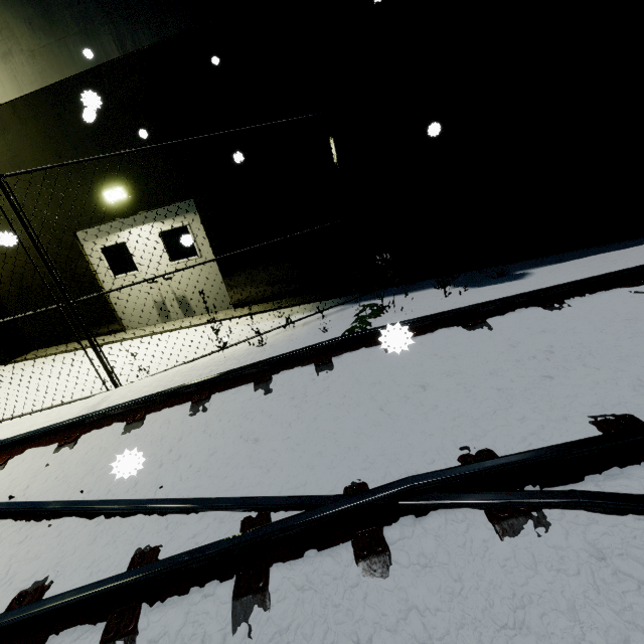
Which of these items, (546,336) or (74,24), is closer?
(546,336)

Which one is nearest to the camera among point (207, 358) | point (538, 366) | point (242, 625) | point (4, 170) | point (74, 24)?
point (242, 625)

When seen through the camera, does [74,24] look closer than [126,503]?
No

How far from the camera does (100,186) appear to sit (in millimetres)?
6691

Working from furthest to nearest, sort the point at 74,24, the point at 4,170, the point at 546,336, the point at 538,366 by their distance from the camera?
the point at 4,170, the point at 74,24, the point at 546,336, the point at 538,366

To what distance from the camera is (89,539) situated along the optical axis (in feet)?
7.27

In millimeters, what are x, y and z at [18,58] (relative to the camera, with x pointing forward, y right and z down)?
(5926, -5583, -4842)

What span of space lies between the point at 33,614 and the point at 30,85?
845cm

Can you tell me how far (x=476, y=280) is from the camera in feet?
18.5

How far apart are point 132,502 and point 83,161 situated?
13.1ft

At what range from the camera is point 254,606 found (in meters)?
1.59

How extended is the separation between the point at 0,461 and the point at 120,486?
6.32ft

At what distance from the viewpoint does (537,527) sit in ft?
5.26

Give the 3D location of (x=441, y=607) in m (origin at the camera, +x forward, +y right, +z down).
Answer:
(1.42, 0.53, 1.26)

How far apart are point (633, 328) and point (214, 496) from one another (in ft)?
12.5

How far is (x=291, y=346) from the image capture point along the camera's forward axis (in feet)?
14.0

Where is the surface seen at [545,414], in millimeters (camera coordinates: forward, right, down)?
(2221, 1544, 635)

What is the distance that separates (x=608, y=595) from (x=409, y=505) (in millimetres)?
845

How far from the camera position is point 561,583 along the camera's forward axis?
1.42 metres

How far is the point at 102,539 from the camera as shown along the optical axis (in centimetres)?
220

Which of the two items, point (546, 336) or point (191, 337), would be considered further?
point (191, 337)

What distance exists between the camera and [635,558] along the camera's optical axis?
1416 mm

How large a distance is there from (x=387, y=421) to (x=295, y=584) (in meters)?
1.25
